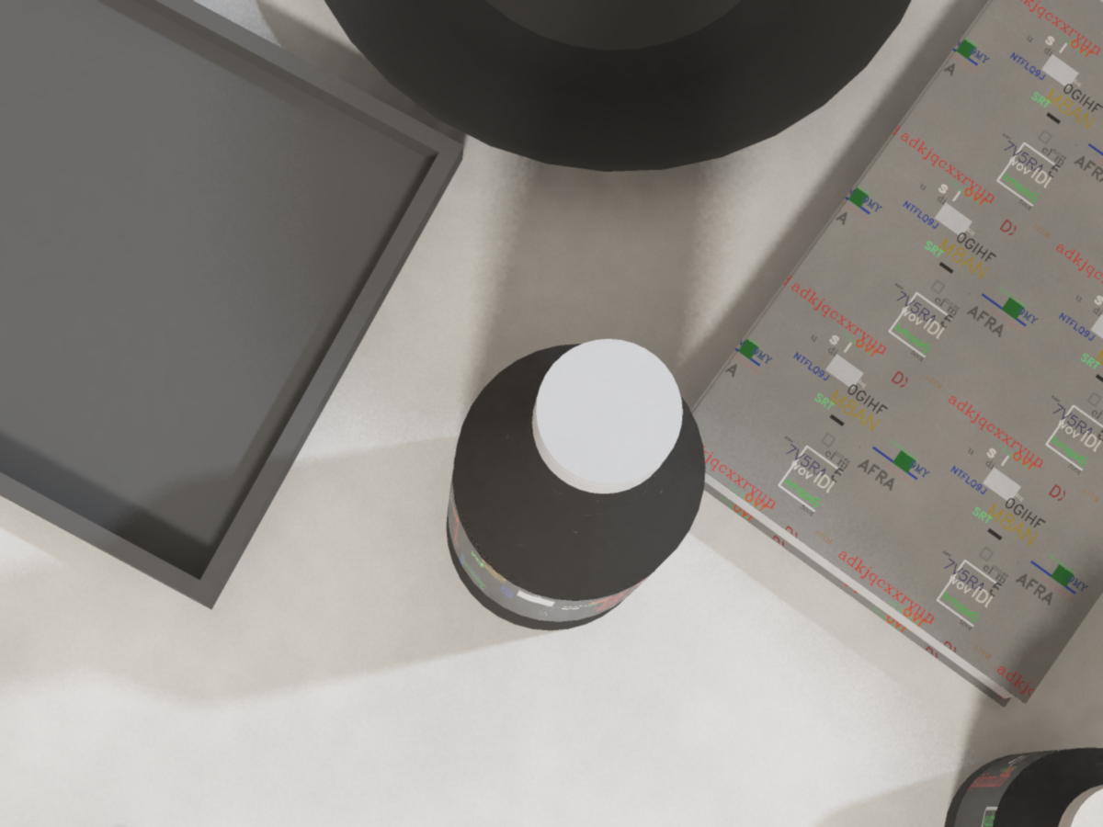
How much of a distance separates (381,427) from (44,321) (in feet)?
0.334

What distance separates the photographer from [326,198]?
2.592 ft

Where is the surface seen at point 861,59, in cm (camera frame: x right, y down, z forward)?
(8.9, -10.2, 78.2)

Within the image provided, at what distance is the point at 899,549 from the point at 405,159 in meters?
0.183

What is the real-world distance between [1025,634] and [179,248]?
0.265 meters

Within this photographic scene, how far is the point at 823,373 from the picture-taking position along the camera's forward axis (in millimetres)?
765

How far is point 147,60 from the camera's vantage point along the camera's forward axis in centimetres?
79.3

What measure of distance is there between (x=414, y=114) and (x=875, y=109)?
137 mm

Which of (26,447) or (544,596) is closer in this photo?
(544,596)

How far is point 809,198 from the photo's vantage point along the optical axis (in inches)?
31.53

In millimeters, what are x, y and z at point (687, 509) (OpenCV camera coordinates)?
(32, 23, 637)

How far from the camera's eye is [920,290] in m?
0.770

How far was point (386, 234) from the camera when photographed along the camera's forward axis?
2.590 feet

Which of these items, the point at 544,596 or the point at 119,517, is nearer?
the point at 544,596

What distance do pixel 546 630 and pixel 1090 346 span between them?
0.574ft

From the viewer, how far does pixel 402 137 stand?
0.785 m

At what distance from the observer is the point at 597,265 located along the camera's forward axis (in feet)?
2.606

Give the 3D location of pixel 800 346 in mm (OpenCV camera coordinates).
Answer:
(70, -19, 766)

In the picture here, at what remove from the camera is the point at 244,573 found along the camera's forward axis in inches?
30.55

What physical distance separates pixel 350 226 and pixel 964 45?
185mm
